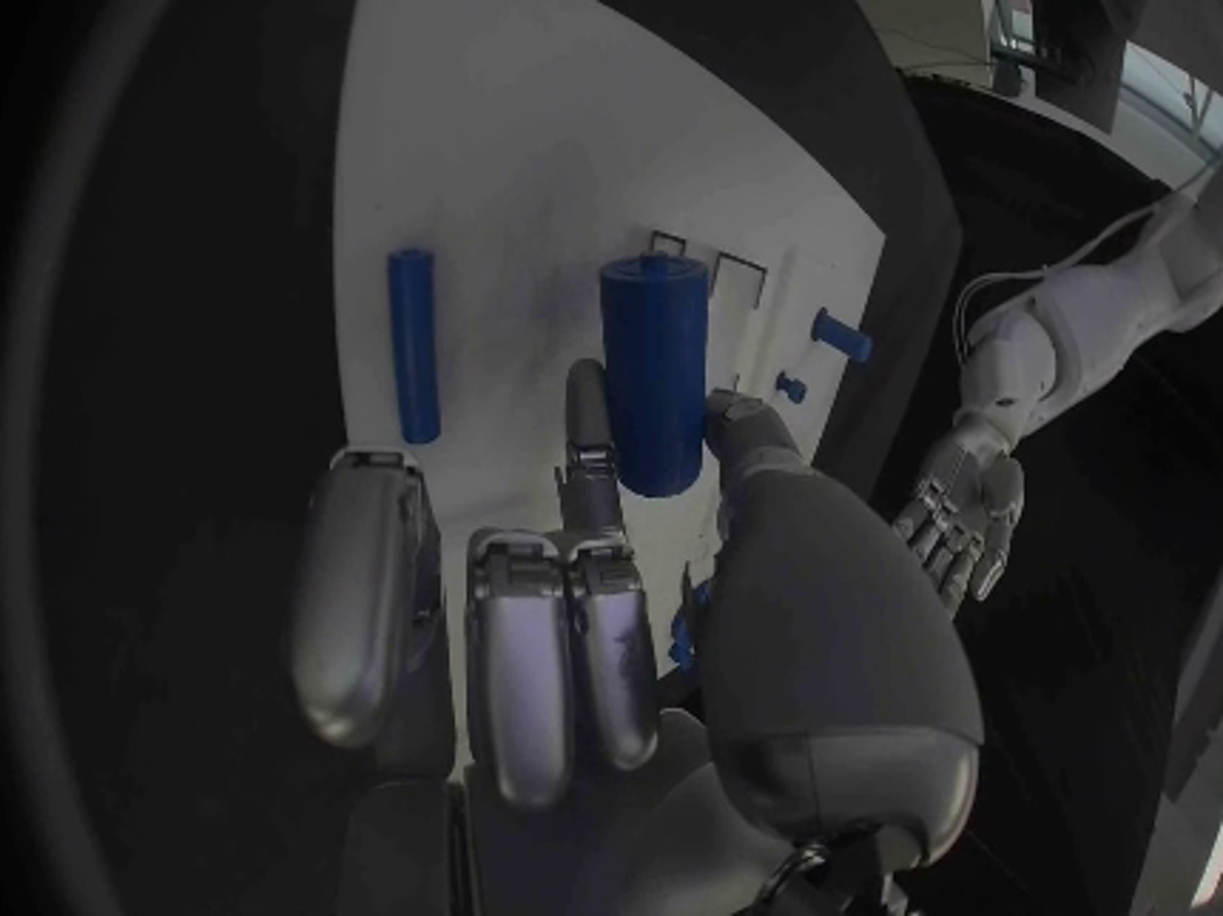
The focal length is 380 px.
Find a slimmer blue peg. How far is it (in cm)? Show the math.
Position in the image: (413, 339)
Edge pixels: (410, 248), (417, 444)
Apparent span = √((417 - 410)² + (444 - 248)²) = 196 px
True span ≈ 5.0 cm
Distance from the camera = focal length · true span / apparent span = 380 · 5.0 / 196 = 9.7 cm
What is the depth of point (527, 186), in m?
0.111
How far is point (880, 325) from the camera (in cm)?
36.6
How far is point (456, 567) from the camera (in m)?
0.156
